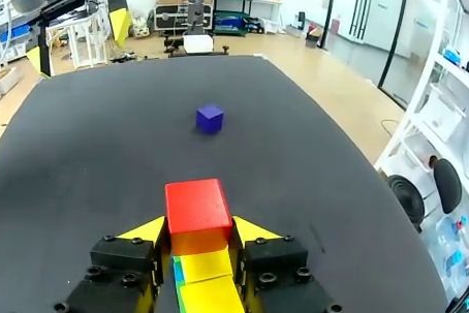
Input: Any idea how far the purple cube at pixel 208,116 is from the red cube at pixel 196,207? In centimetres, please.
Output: 23.3 cm
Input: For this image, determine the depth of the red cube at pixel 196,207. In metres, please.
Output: 0.099 m
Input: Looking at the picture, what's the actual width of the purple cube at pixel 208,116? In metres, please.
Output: 0.039 m
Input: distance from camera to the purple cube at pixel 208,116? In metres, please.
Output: 0.322 m
